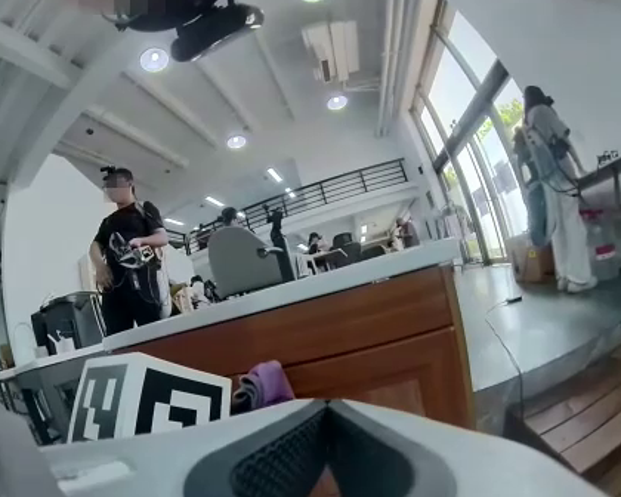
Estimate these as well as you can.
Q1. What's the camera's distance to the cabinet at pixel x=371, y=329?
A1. 23.9cm

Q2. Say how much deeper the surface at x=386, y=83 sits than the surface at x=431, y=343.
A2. 458.4cm

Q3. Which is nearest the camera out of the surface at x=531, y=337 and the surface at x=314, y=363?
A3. the surface at x=314, y=363

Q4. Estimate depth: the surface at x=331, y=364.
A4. 24.0cm

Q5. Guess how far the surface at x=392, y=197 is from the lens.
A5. 615.9cm

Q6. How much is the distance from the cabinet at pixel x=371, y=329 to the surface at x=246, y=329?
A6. 15.8cm

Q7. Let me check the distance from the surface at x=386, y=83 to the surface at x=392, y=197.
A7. 297.6cm

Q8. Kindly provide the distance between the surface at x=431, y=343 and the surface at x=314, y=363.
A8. 14.2cm

